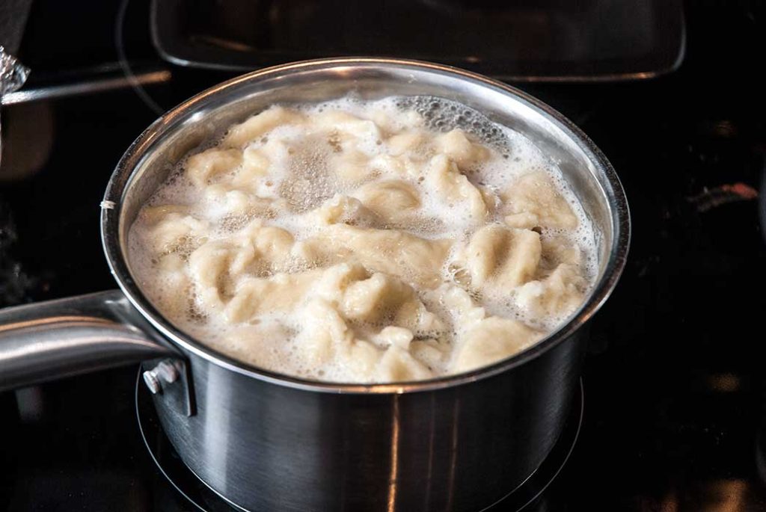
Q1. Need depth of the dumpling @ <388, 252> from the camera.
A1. 48.9cm.

